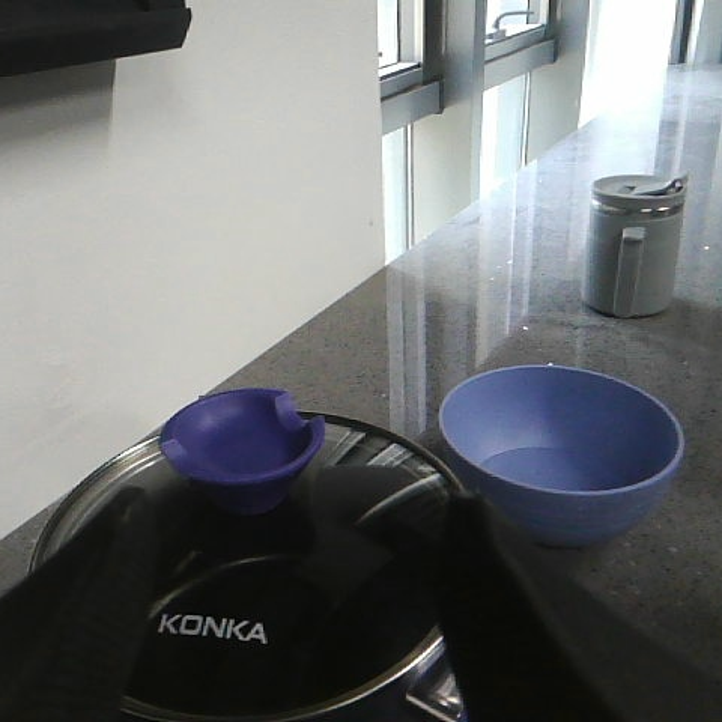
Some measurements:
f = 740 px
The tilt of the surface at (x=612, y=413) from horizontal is 71 deg.
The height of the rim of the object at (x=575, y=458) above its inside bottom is 62 mm.
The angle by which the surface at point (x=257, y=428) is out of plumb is 56 deg.
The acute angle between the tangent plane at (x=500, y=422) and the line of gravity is 21 deg.
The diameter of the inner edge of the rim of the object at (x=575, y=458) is 139 mm.
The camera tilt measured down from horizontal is 29 deg.
